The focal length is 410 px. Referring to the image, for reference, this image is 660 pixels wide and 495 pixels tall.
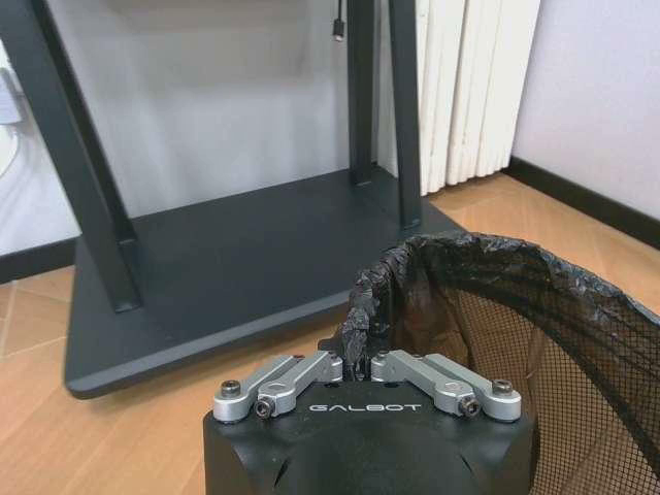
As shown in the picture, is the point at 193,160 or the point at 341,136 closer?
the point at 193,160

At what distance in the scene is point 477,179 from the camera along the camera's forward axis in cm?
114.4

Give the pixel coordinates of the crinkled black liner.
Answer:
[363,310]

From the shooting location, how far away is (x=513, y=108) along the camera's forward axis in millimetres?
1020

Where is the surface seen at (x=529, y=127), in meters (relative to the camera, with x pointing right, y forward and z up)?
(0.512, 1.050, 0.329)

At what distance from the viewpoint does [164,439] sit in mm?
552

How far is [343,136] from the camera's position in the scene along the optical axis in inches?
40.30

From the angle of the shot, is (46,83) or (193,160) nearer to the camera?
(46,83)

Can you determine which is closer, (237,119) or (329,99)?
(237,119)

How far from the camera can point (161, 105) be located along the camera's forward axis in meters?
0.80

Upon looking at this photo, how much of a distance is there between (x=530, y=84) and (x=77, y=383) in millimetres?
1126

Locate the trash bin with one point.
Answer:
(578, 361)

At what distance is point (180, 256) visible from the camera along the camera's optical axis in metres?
0.75

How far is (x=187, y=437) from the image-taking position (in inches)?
21.75

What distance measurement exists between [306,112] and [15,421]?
2.582 ft

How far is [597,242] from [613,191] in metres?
0.13

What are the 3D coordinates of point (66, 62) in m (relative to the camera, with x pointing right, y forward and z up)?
(-0.408, 0.616, 0.294)

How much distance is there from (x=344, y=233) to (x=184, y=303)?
12.63 inches

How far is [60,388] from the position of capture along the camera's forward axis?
0.62 m
